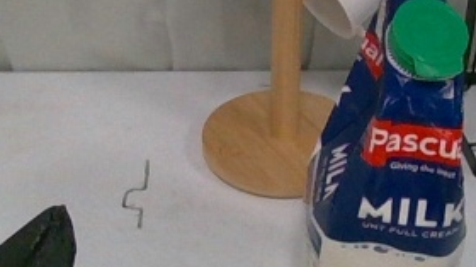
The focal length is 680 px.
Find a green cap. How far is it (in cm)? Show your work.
Pixel: (430, 34)
Opposite edges: (390, 31), (467, 45)
Size in the image = sqrt((467 - 390)^2 + (45 - 31)^2) = 78 px
Physical size: about 2.9 cm
Distance = focal length * physical size / size in the image = 680 * 2.9 / 78 = 25.3 cm
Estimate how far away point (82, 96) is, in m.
0.592
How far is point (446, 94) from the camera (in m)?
0.257
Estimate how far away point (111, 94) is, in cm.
59.5
